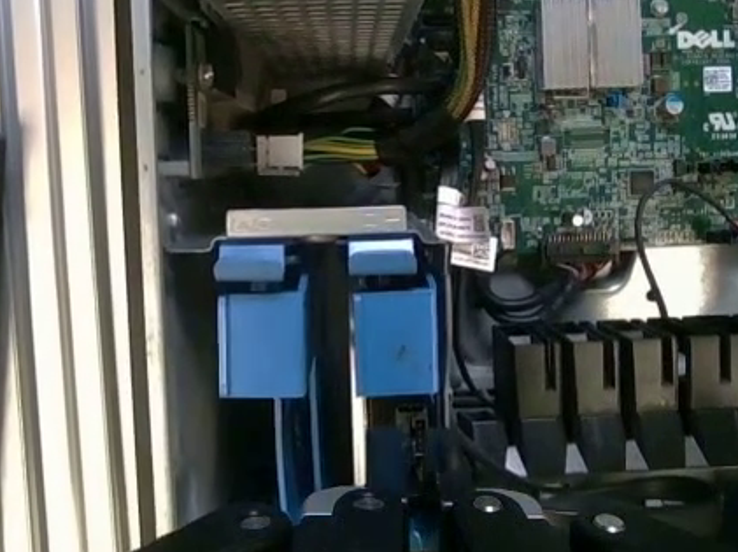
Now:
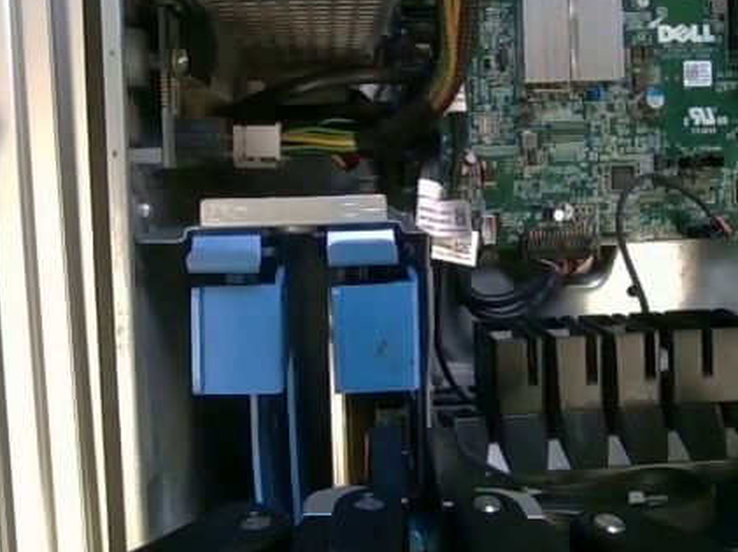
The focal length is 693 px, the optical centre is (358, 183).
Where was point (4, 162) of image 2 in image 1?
[35, 166]
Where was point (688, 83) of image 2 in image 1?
[707, 88]
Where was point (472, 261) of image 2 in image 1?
[490, 267]
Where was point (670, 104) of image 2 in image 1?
[689, 109]
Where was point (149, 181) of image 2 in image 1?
[177, 191]
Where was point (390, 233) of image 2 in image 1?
[409, 244]
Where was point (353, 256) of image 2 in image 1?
[373, 266]
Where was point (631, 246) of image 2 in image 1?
[650, 251]
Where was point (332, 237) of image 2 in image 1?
[353, 247]
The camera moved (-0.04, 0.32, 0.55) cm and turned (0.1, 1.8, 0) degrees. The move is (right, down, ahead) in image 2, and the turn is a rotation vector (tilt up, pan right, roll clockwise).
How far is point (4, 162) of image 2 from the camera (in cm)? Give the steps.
In image 1: (35, 166)
Lens distortion: small
With the camera's turn undone = (35, 166) rotated by (-0.1, -1.8, 0) degrees = (8, 167)
Disparity in y = 167 - 162 = 5 px, too small to triangulate
Estimated depth ≈ 31.3 cm
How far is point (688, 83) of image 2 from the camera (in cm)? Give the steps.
In image 1: (707, 88)
Lens distortion: small
With the camera's turn undone = (707, 88) rotated by (-0.1, -1.8, 0) degrees = (680, 91)
Disparity in x = 680 - 688 = -8 px, too small to triangulate
Estimated depth ≈ 30.3 cm
